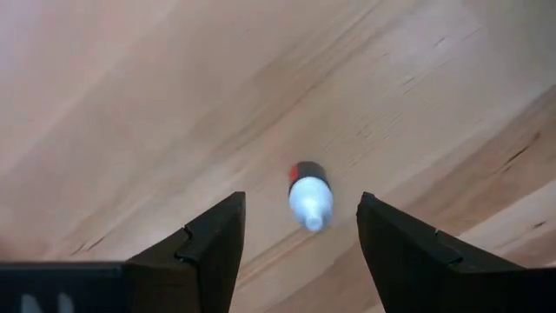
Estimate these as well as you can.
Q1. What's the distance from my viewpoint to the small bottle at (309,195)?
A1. roughly 0.112 m

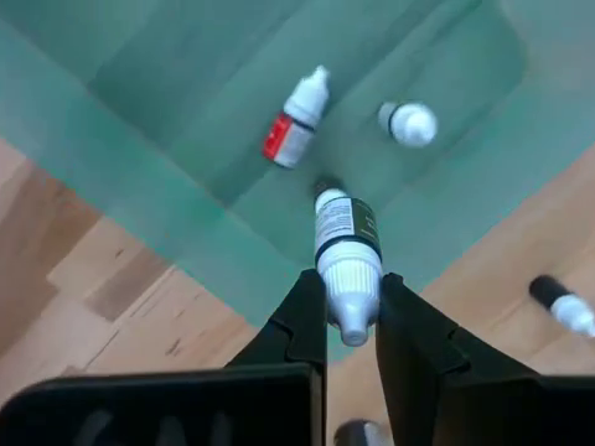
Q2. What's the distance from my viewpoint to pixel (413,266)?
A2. roughly 0.236 m

